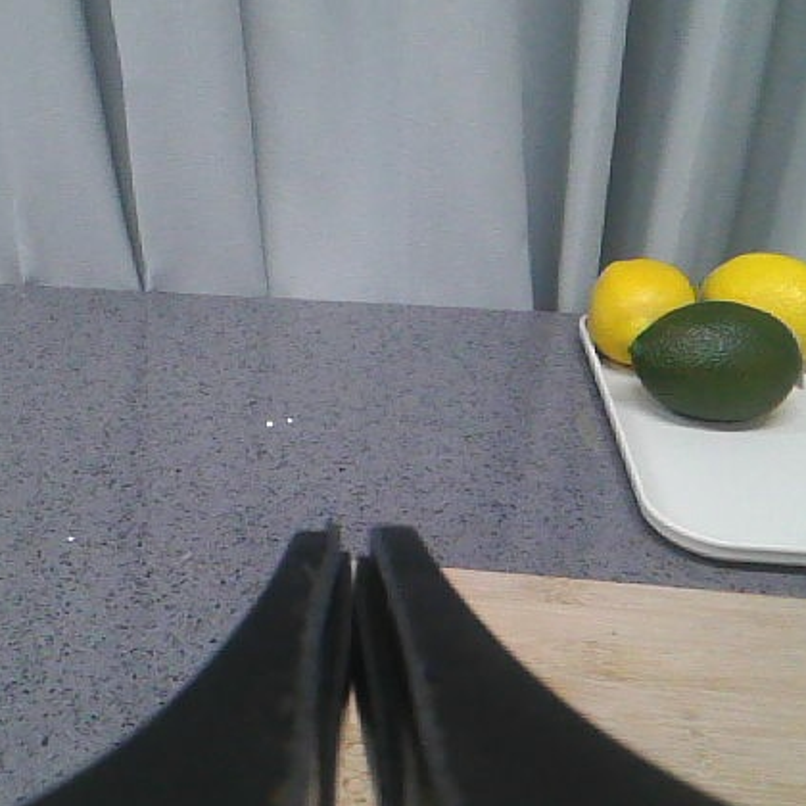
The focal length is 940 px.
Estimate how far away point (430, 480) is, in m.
0.470
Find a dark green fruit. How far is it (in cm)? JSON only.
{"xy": [720, 361], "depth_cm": 49.4}
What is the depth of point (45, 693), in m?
0.339
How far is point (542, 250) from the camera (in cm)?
67.1
